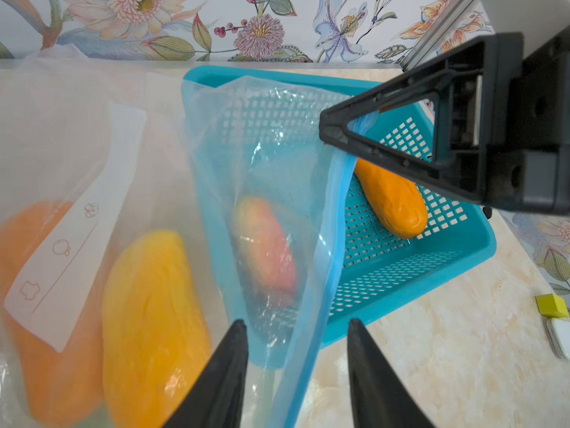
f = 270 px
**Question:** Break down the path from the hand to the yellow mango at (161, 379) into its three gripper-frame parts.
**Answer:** left by 7.0 centimetres / down by 5.6 centimetres / forward by 1.7 centimetres

